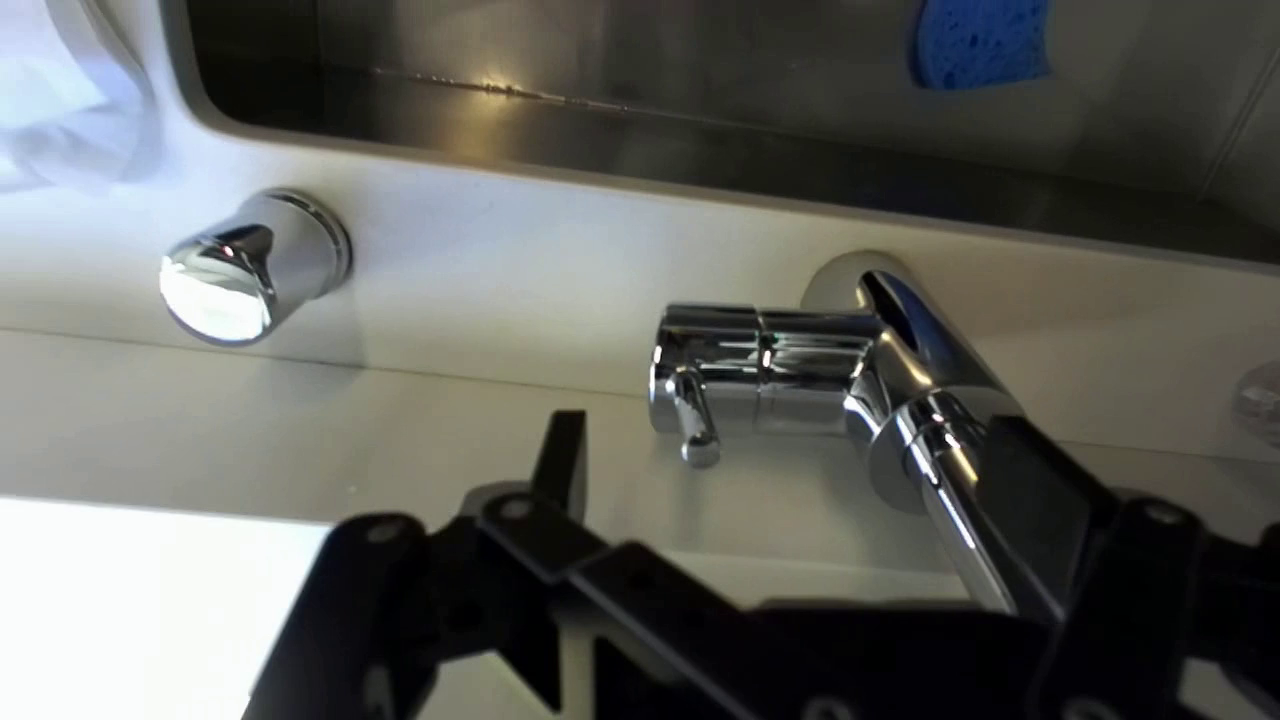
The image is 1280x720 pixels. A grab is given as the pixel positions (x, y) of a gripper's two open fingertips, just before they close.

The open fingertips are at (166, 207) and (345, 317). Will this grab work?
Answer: Yes

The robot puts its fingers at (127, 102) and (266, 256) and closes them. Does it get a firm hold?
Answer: No

